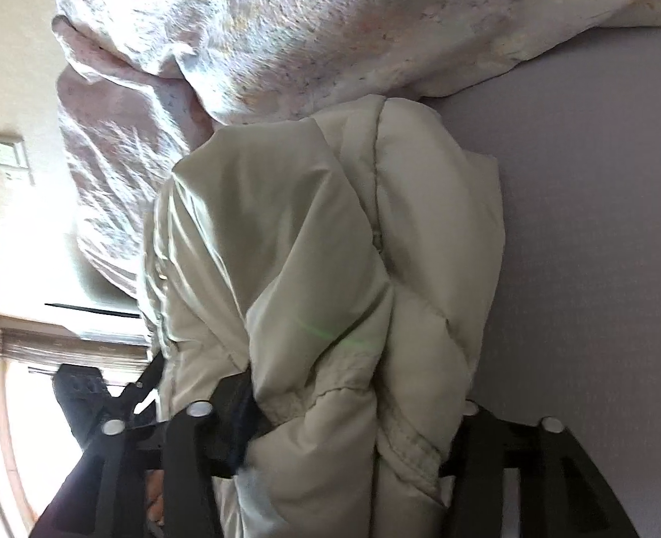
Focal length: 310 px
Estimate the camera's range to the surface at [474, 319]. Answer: 7.9cm from the camera.
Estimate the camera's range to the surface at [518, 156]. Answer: 10.7cm from the camera.
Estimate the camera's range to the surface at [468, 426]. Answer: 7.0cm from the camera.
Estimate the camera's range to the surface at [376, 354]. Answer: 7.9cm from the camera.
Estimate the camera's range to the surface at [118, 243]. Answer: 37.4cm from the camera.
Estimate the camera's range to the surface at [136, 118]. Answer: 22.3cm from the camera.
